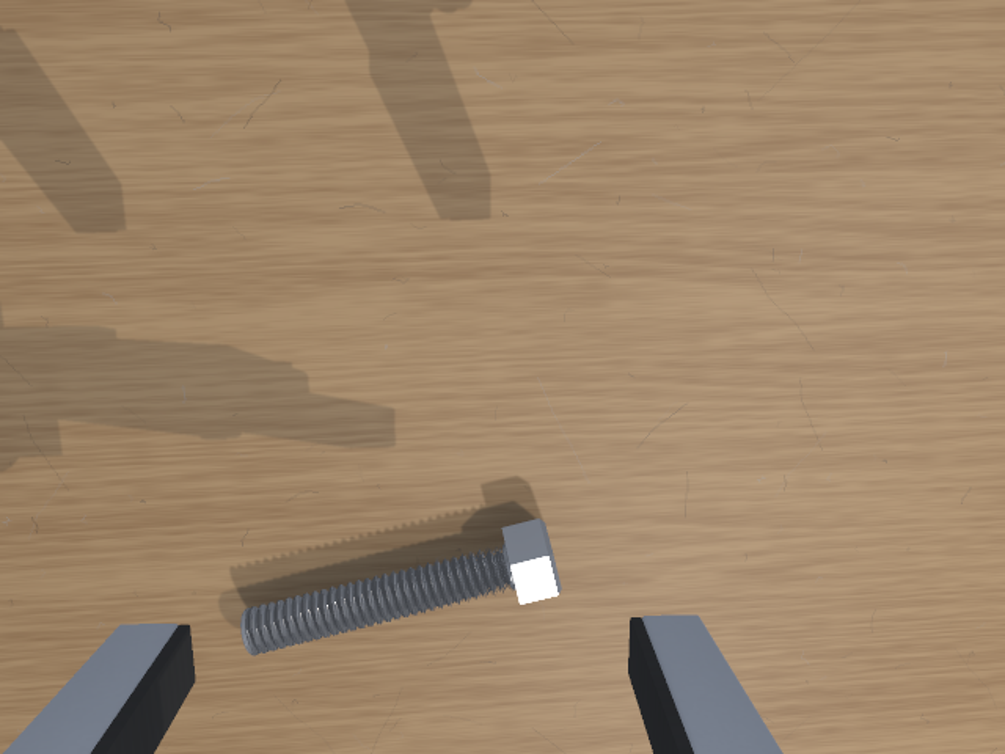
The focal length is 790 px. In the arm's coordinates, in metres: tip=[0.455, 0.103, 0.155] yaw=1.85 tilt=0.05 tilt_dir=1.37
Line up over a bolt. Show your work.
Bolt: at (409, 592)
Where the gripper would land: (425, 458)
Error right in the image ≈ -0.004 m
Error up in the image ≈ -0.030 m
Image right, in the arm's axes = (cos(yaw), sin(yaw)) = (cos(1.85), sin(1.85)) = (-0.276, 0.961)
Image up, in the arm's axes = (-sin(yaw), cos(yaw)) = (-0.961, -0.276)
Move = error right × image right + error up × image up = -0.004 × (-0.276, 0.961) + (-0.030) × (-0.961, -0.276) = (0.030, 0.004) m
New position = tip + move = (0.455, 0.103) + (0.030, 0.004) = (0.485, 0.107) m
Length of the move = √(0.030² + 0.004²) = 0.030 m
Lined up before the move (within 0.02 m)? 0.030 ≥ 0.02, so no
